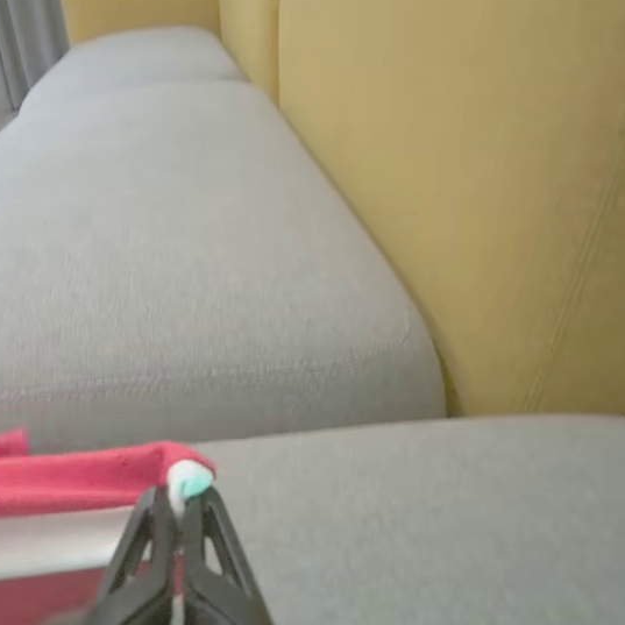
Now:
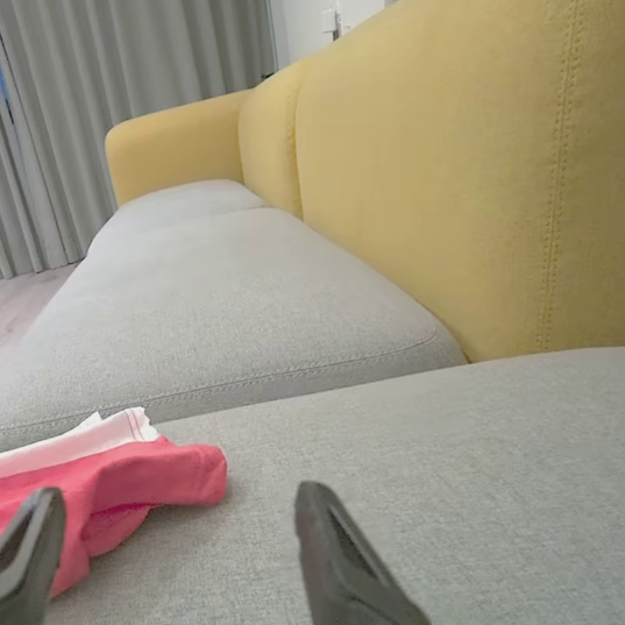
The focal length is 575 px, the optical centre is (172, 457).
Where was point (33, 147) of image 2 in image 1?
out of view
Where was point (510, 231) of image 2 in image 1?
[534, 222]
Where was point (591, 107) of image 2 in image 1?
out of view
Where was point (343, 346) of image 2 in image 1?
[286, 345]
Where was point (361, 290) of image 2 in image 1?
[323, 251]
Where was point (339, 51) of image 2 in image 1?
out of view
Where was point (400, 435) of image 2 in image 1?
out of view
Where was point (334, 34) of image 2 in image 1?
out of view
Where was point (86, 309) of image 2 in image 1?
out of view
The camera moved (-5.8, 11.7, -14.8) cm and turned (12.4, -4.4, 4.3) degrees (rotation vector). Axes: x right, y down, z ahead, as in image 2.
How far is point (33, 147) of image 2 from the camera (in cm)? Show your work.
In image 1: out of view, so can't triangulate
Depth by eye ~ 324.1 cm
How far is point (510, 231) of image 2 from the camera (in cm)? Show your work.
In image 1: (534, 222)
Lens distortion: small
Without the rotation = (534, 222) rotated by (-12.4, 4.4, -4.3) degrees = (557, 322)
Shift in y = 322 - 231 = 91 px
Pixels from centre = 322 - 457 = -135 px
Depth = (focal length * move down - pixels from centre * move ahead) / shift = (575 * 11.7 - (-135) * (-14.8)) / 91 = (6727.5 - 1998) / 91 = 4729.5 / 91 = 52.0 cm
